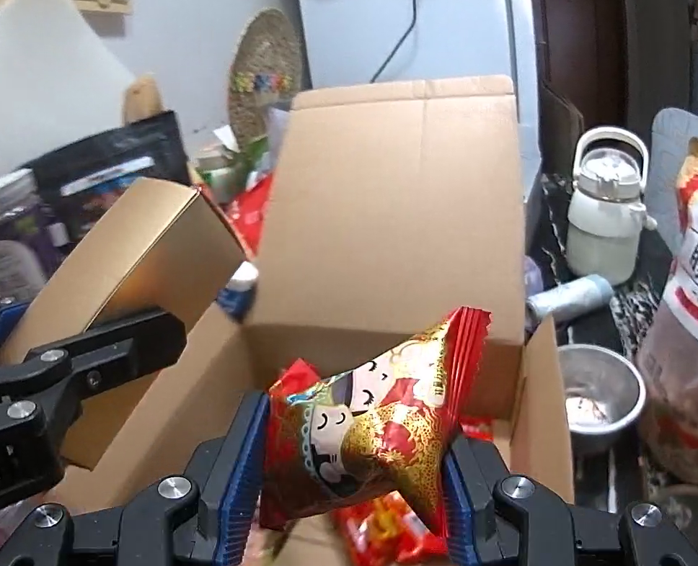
Query: Next: depth of the point at (217,137) minus depth of the point at (241,451).
(A) 31.7 centimetres
(B) 56.8 centimetres
Result: B
Query: What's nearer the camera in this picture, the point at (597,27) or the point at (399,119)?
(A) the point at (597,27)
(B) the point at (399,119)
Result: B
Query: Please report the distance between the lens and the point at (665,261).
(A) 31.9 centimetres
(B) 87.2 centimetres
(C) 144.4 centimetres
(D) 52.7 centimetres
Result: D
Query: Measure the point at (399,119) to the point at (665,261), straight line.
(A) 90.6 centimetres
(B) 45.2 centimetres
Result: B
Query: What's the spatial distance between the point at (597,27) and the point at (241,451)?
(A) 683.3 centimetres
(B) 2096.5 centimetres
(C) 390.1 centimetres
(D) 1196.9 centimetres
Result: C
Query: More than 30 centimetres between the camera and the point at (195,84)?
(A) No
(B) Yes
Result: B
Query: Find the depth of the point at (668,130).
(A) 186.9 centimetres
(B) 33.8 centimetres
(C) 59.7 centimetres
(D) 105.7 centimetres
Result: C
